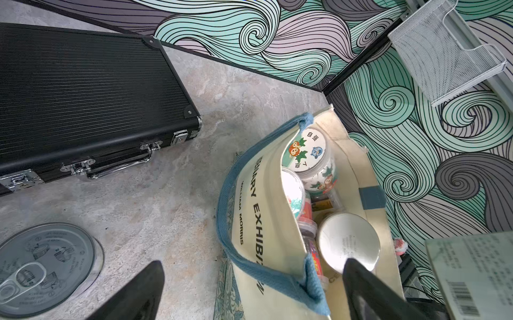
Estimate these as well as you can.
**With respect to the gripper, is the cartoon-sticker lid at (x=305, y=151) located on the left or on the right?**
right

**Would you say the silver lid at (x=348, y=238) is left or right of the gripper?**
right

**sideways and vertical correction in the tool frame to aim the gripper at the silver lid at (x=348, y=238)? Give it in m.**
0.145 meters right, 0.132 meters down

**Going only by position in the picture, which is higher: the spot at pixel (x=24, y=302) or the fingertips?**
the fingertips

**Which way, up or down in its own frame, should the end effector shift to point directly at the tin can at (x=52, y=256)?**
down

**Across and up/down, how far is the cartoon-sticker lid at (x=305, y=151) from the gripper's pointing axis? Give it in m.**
0.082 meters right, 0.024 meters down

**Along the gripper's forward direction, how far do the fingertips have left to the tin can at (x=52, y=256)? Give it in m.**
approximately 0.054 meters

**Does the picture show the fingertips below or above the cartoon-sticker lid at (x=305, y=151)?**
below

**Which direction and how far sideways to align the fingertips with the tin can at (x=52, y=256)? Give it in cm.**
19.3 centimeters left

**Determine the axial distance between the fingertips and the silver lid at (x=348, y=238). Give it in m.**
approximately 0.134 meters

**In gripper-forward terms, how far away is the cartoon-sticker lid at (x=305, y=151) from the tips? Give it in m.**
approximately 0.197 meters

